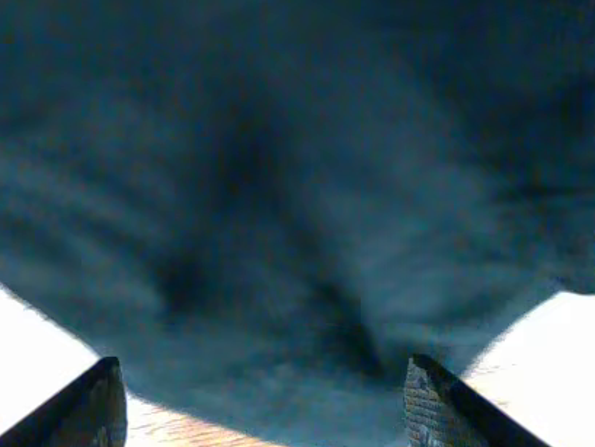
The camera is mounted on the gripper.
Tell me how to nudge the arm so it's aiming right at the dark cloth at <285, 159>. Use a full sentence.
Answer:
The planar move that aligns the end effector with the dark cloth at <285, 159> is 0.4 cm right and 3.9 cm up.
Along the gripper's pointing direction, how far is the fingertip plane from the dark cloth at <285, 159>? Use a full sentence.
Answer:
Only counting the approach direction, the dark cloth at <285, 159> is forward of the fingertip plane by 2.2 cm.
